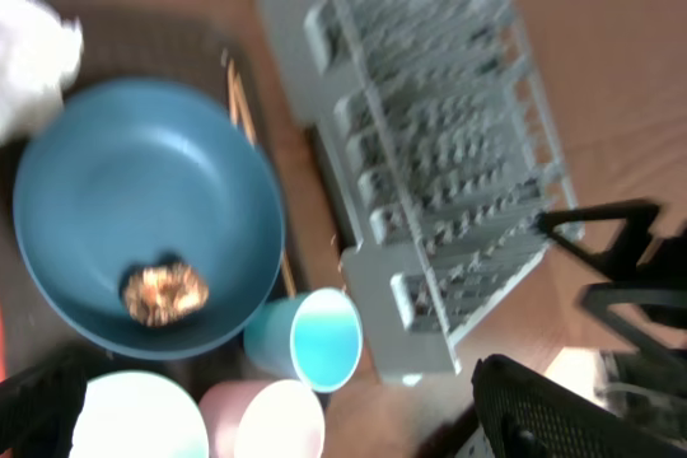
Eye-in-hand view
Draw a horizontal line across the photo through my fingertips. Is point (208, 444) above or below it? below
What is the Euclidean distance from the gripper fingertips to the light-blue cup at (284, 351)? 0.226 metres
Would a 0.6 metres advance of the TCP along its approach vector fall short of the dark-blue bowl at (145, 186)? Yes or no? no
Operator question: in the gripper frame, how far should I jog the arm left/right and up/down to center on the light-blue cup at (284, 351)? right: 0.002 metres; down: 0.149 metres
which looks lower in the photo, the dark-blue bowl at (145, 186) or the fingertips the fingertips
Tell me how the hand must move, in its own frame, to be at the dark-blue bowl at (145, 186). left: 0.113 metres; down: 0.046 metres; forward: 0.252 metres
